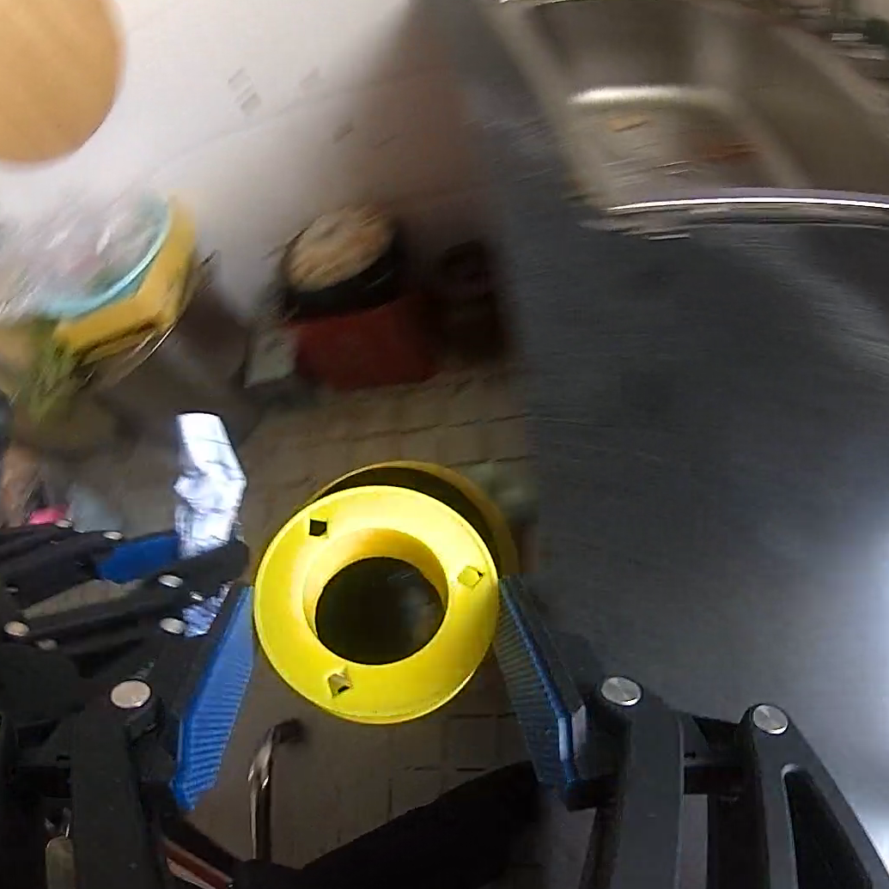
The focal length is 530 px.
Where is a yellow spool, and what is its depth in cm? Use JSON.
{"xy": [342, 529], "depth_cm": 12.6}
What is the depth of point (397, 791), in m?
0.840
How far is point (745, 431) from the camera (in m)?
0.191
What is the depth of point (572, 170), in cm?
28.2
